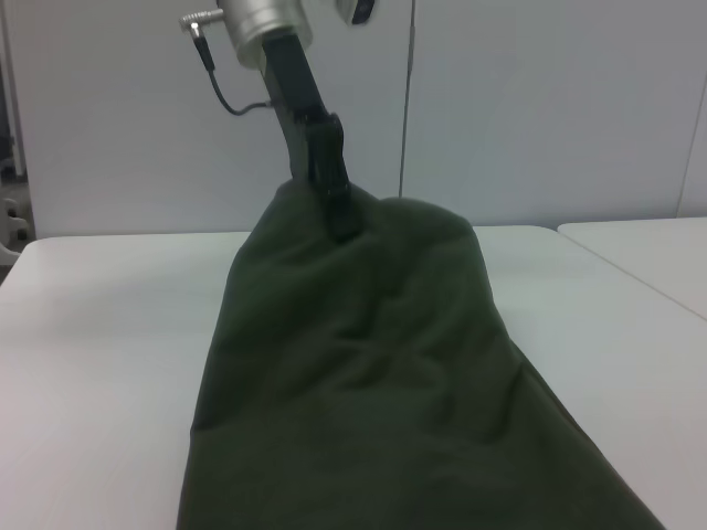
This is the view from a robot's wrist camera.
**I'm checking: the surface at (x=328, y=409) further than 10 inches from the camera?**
yes

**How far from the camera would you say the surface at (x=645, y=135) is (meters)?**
I'd estimate 0.843 meters.

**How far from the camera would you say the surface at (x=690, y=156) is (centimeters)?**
Around 87.1 centimeters.

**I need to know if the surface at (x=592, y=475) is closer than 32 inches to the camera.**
yes

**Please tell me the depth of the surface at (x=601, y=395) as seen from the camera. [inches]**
Roughly 18.0 inches from the viewpoint.

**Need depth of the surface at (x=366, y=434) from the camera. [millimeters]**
It's 376 millimeters away.

